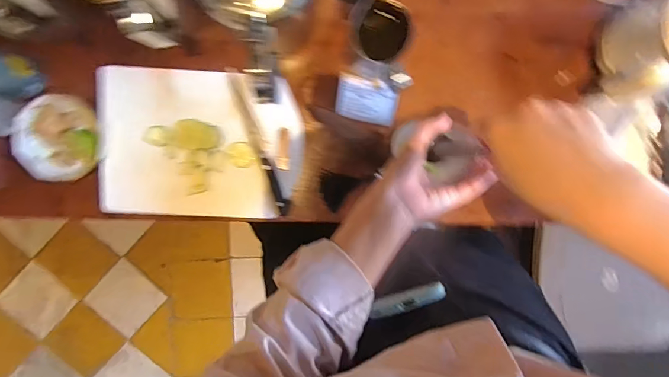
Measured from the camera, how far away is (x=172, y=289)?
142.3 cm

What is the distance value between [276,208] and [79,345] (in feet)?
4.220

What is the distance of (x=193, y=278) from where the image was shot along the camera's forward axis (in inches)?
55.97

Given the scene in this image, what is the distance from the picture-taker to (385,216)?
38.4cm

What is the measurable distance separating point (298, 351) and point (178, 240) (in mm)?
1169

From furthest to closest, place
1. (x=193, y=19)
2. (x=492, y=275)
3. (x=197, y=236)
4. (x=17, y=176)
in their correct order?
(x=197, y=236) > (x=17, y=176) > (x=193, y=19) > (x=492, y=275)

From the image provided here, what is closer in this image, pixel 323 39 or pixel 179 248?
pixel 323 39

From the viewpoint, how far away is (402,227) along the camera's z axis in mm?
394

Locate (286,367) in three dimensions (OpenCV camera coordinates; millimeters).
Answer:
(-39, 145, 331)

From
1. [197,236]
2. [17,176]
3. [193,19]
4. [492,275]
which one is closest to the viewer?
[492,275]

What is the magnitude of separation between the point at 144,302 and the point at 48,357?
1.347 feet

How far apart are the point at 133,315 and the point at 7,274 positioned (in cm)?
49.3

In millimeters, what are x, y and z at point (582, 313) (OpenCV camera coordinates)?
(545, 274, 894)

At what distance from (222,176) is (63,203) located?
0.268 metres

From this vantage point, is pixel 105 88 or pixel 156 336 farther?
pixel 156 336

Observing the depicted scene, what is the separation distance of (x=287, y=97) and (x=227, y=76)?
95 millimetres

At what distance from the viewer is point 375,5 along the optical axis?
1.641 ft

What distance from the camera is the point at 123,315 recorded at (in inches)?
56.18

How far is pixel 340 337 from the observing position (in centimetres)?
35.1

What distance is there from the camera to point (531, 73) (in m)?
0.616

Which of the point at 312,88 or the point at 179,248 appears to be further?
the point at 179,248

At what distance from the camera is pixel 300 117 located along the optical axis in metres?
0.616

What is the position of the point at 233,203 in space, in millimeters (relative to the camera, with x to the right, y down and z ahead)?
(-155, 22, 626)
